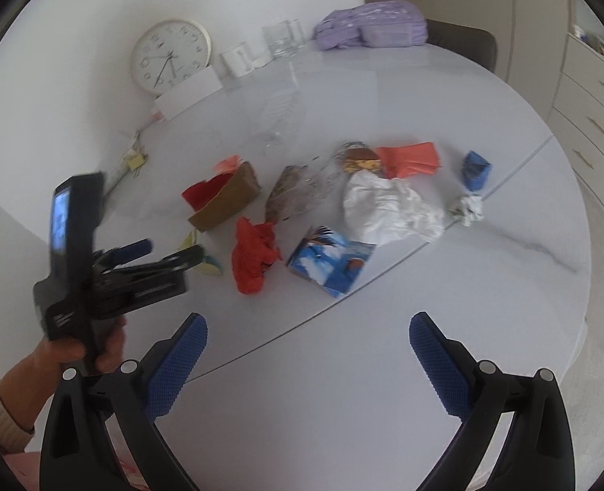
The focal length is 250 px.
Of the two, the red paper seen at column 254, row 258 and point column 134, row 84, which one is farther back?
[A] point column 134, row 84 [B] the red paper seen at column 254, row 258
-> A
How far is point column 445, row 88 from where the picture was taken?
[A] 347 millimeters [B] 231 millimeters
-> A
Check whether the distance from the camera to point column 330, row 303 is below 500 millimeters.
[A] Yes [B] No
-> A
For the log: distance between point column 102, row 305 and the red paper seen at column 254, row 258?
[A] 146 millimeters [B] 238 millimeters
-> A
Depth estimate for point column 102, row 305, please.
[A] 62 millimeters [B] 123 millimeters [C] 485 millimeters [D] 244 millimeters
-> B
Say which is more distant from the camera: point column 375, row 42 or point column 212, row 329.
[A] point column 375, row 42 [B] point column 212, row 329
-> A
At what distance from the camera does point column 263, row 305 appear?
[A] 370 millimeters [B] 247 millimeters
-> B
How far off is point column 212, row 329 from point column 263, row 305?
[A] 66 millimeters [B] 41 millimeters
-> A
